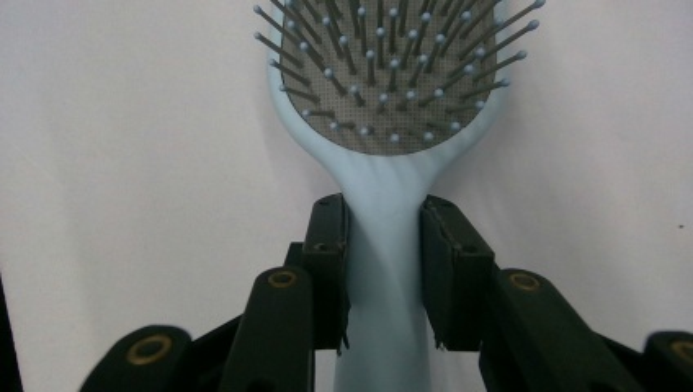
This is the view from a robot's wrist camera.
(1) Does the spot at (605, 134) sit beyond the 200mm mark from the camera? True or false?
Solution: false
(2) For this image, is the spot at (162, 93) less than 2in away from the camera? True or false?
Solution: false
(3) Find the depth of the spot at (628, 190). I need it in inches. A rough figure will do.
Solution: Around 5in.
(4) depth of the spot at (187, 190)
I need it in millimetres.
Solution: Approximately 124mm.
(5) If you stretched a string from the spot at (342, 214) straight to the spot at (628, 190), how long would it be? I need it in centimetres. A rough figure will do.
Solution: Somewhere around 10cm.
